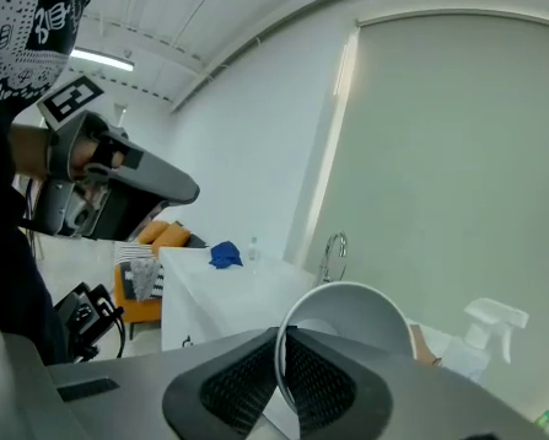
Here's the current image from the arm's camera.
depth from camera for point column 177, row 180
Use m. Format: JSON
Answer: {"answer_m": 0.172}
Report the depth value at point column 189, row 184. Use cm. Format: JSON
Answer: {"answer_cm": 17.9}
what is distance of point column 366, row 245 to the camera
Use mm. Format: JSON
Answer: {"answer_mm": 778}
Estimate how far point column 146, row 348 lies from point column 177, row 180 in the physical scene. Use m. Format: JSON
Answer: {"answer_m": 1.361}
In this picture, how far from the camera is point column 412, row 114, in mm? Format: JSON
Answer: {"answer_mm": 705}
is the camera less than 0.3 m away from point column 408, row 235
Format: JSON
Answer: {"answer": false}
